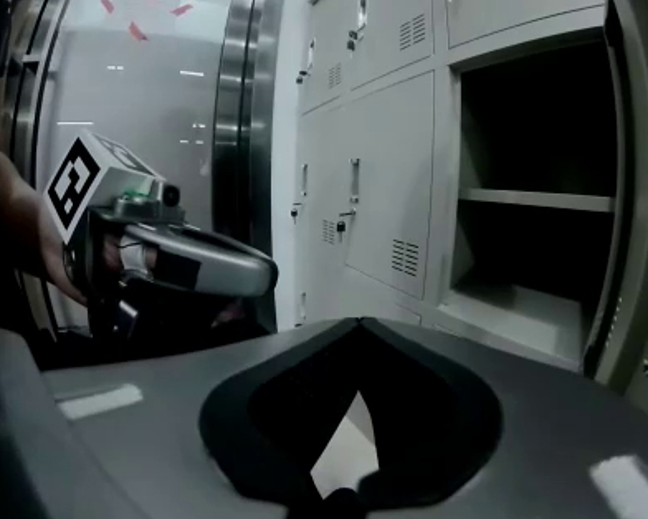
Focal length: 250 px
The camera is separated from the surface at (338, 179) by 64.0 cm.
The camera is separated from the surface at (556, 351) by 25.1 cm.
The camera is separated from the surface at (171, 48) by 70.2 cm.
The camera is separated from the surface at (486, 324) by 34.2 cm.
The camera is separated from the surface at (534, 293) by 39.9 cm.
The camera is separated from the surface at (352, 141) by 56.1 cm.
